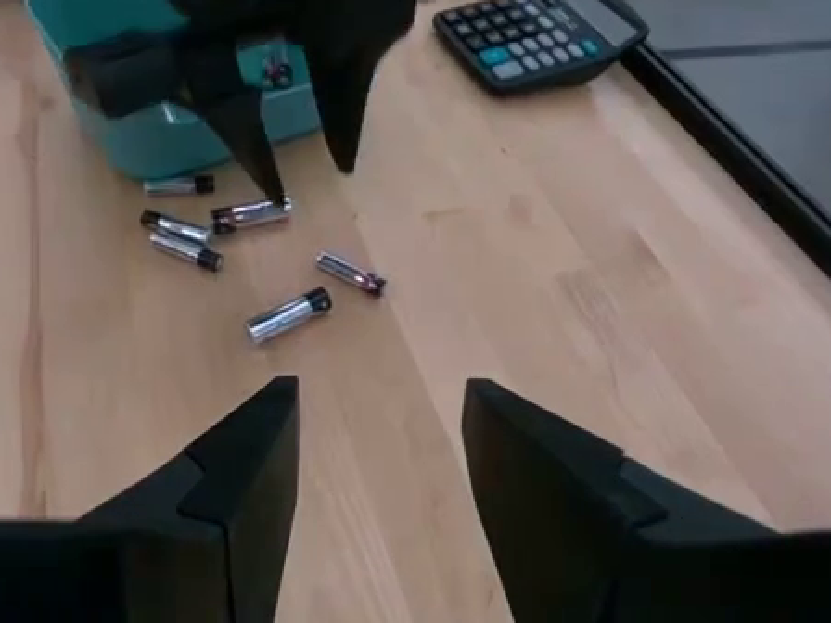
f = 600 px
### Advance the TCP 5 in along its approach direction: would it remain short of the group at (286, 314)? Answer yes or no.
yes

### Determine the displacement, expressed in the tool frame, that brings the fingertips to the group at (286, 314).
left 1.3 in, down 2.8 in and forward 8.0 in

